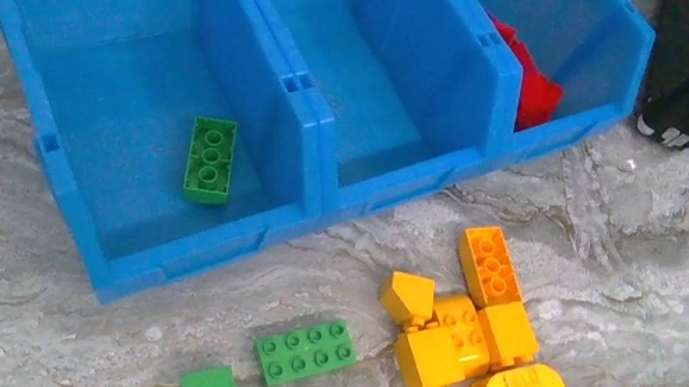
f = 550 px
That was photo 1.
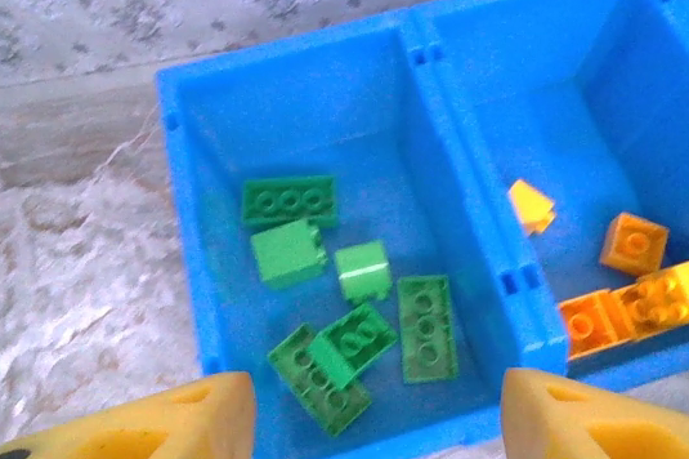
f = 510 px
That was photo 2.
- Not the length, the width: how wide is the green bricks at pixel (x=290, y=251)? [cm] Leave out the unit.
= 4.3
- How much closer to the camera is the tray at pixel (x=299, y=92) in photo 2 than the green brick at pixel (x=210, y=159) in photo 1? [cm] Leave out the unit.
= 9.3
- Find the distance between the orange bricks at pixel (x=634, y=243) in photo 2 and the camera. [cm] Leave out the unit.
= 33.6
